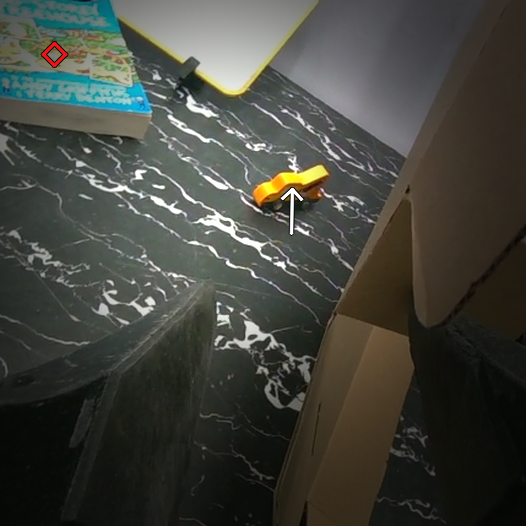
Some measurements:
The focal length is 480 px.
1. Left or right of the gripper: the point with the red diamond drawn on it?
Left
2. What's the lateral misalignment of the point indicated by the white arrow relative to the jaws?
Left by 2.3 cm
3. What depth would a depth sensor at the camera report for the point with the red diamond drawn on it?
Approx. 44.9 cm
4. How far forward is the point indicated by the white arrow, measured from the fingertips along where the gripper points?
Approx. 27.4 cm
